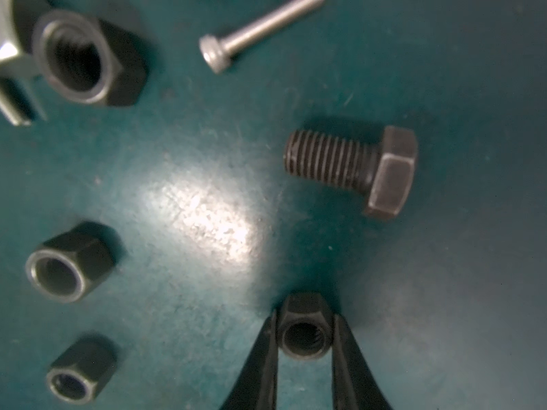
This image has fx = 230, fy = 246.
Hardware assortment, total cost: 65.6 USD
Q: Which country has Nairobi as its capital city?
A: Nairobi is the capital city of Kenya.
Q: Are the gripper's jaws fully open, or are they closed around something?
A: Closed around a nut.
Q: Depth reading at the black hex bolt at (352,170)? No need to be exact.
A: About 59mm.
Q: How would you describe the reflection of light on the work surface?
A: A bright, whitish glare patch.
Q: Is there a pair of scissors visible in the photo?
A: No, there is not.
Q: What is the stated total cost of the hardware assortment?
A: The stated total cost is 65.6 USD.
